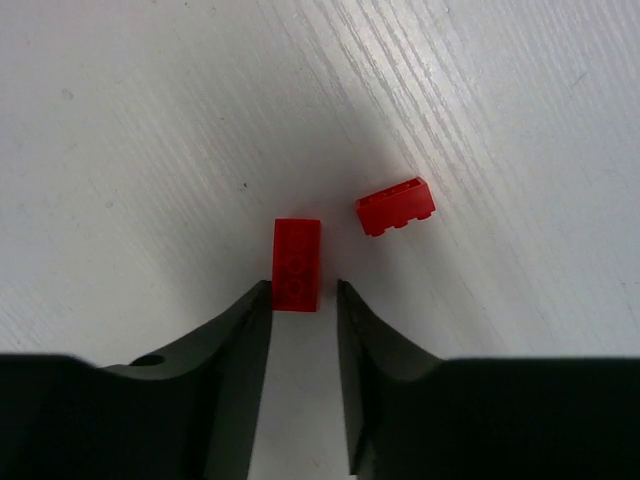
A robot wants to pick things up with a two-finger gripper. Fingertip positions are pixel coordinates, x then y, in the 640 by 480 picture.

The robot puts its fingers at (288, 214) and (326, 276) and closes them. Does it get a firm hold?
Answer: No

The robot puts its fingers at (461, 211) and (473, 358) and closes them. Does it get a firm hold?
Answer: No

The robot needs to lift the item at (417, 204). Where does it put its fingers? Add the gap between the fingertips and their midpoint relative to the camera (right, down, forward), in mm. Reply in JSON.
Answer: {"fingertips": [[377, 157], [408, 248]], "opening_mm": 34, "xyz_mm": [25, -14, 136]}

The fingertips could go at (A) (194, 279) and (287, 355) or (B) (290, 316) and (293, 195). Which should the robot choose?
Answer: B

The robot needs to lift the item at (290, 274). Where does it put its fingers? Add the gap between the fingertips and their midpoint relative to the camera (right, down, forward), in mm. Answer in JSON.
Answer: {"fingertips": [[246, 257], [351, 261]], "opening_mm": 39, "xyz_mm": [-8, 5, 145]}

